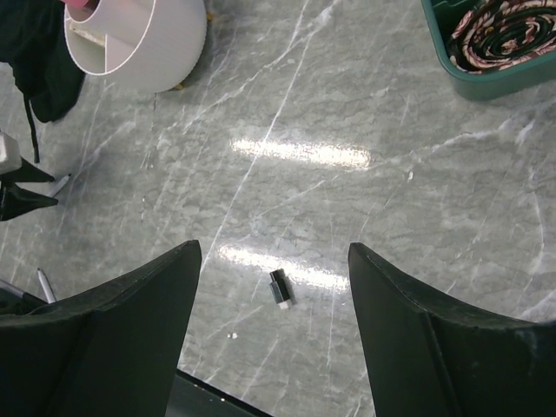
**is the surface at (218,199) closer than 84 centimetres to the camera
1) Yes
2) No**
1)

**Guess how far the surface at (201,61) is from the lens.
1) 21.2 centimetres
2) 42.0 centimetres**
2)

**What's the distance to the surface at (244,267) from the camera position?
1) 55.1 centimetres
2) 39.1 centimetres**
2)

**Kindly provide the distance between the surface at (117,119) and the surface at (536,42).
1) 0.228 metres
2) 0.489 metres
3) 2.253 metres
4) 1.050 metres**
2)

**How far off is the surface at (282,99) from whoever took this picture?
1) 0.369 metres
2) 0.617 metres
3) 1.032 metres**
1)

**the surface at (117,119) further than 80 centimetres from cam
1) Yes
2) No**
2)

